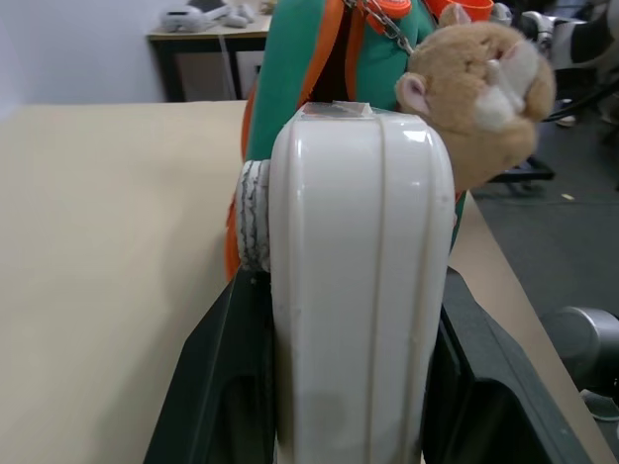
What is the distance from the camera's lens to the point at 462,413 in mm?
56

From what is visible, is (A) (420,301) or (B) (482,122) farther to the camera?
(B) (482,122)

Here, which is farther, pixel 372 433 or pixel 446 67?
pixel 446 67

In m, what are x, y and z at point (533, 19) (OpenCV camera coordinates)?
(0.211, -0.202, 0.366)

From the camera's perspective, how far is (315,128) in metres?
0.06

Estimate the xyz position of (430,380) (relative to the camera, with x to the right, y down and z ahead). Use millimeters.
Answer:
(20, 24, 63)

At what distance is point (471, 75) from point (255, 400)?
0.17 m

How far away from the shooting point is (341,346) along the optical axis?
6.1 cm

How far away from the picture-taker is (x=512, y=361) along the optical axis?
5.8 cm

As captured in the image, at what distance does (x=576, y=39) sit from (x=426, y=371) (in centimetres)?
42.4

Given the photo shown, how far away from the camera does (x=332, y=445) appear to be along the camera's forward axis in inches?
2.49

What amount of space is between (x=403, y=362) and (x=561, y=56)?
42.2 centimetres

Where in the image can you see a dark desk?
(206, 41)

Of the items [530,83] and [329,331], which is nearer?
[329,331]

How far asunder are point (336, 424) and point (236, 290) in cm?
2.8

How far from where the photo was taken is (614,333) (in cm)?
38.7

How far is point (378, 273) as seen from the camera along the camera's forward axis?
0.06m

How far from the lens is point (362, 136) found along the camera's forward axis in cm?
6.1
